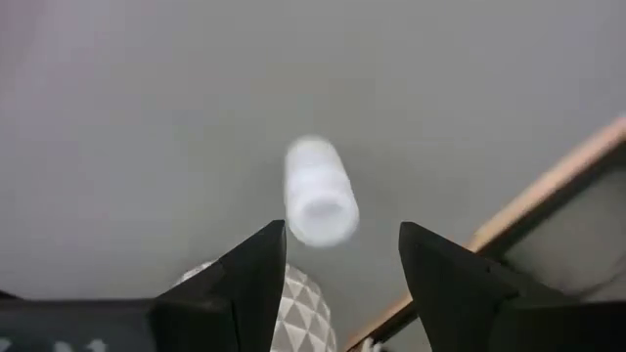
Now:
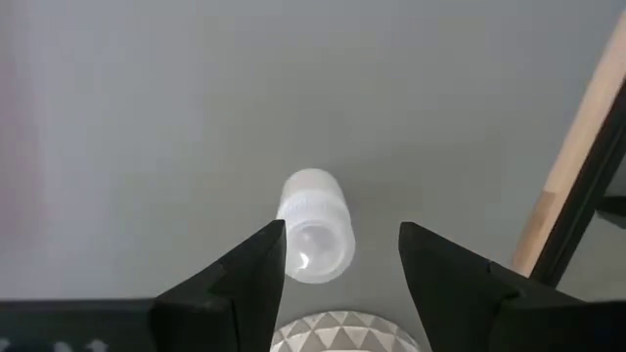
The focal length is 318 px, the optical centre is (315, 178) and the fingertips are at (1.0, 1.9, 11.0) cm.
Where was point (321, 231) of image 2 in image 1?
[325, 205]
